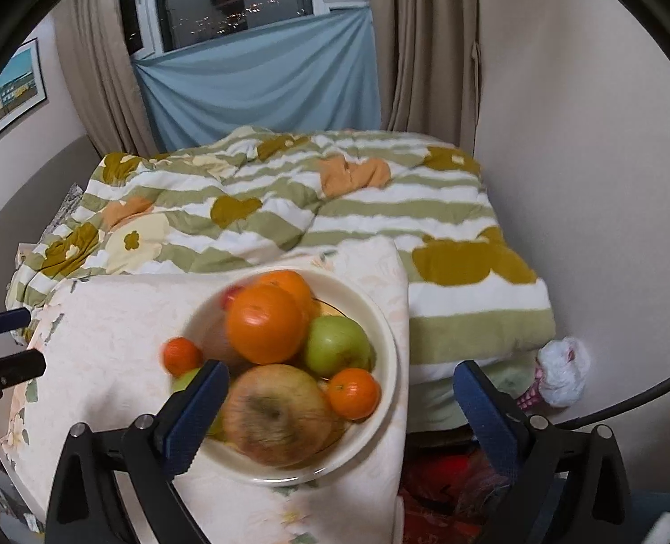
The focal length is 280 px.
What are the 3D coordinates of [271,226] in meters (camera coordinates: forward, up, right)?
(0.591, 0.102, -0.141)

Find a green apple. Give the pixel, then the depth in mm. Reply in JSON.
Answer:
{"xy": [335, 345], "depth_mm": 188}

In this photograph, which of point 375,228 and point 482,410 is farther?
point 375,228

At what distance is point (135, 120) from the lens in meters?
1.036

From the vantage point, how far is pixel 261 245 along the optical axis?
1.843 ft

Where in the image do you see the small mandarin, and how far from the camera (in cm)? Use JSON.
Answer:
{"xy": [354, 393], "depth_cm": 16.6}

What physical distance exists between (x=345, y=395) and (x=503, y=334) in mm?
310

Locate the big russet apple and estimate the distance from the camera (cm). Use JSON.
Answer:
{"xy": [277, 412], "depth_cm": 14.5}

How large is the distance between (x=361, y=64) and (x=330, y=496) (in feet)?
4.892

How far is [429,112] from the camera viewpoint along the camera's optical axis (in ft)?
3.553

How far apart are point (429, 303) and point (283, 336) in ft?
0.961

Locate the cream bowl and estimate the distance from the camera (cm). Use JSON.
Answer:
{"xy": [385, 325], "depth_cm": 21.3}

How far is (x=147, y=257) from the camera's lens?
65.9 cm

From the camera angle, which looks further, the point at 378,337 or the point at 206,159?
the point at 206,159

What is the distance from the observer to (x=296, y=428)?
14.2cm

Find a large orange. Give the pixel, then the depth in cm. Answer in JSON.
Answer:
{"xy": [267, 323], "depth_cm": 17.1}

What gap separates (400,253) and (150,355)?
427 millimetres

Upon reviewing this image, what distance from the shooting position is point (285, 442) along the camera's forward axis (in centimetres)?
13.7

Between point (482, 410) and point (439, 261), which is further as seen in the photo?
point (439, 261)

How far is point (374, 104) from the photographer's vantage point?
1211 mm

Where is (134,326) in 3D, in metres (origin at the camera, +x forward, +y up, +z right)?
(0.276, -0.065, -0.257)

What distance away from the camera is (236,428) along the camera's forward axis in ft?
0.453
